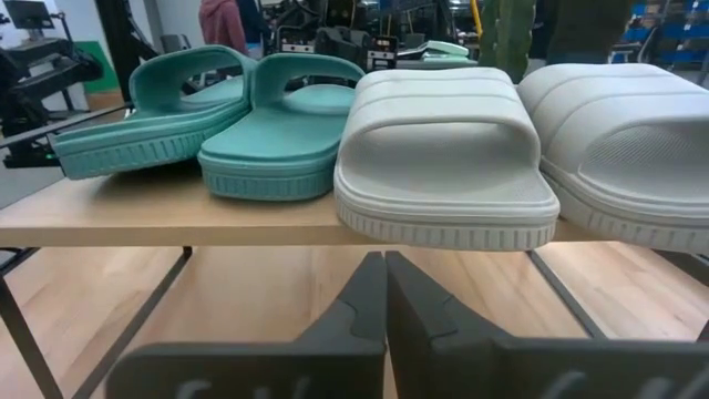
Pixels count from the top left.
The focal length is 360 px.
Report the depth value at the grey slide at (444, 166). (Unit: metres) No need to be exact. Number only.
0.17

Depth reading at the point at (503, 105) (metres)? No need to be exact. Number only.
0.18

